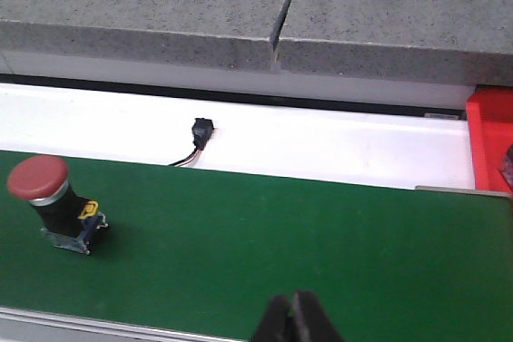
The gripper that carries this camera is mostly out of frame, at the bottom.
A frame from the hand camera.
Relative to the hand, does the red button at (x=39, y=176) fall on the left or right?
I'd say left.
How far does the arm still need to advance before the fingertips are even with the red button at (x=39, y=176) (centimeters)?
18.6 centimetres.
